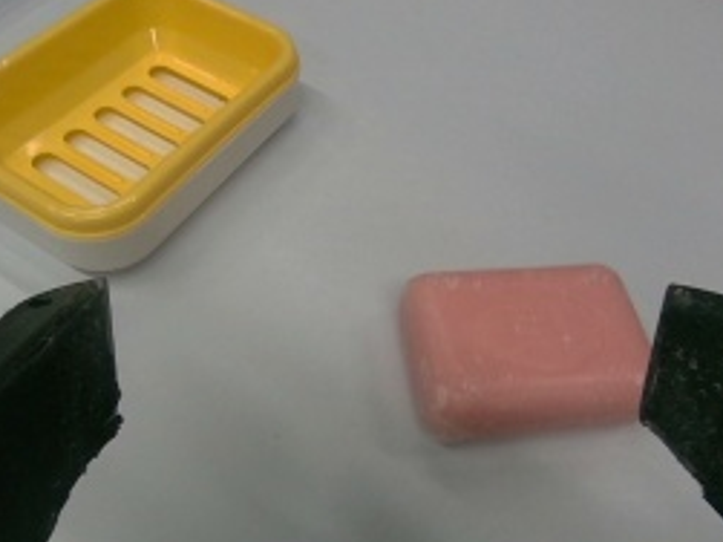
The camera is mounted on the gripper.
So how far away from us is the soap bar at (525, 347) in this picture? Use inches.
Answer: 7.8 inches.
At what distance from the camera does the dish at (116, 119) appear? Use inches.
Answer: 10.2 inches from the camera.
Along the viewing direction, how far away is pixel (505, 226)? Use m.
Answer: It's about 0.267 meters away.
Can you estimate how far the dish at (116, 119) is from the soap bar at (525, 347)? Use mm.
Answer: My estimate is 187 millimeters.
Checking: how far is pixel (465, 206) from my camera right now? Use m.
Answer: 0.270 meters, roughly.
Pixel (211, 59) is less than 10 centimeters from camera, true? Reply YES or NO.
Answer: NO
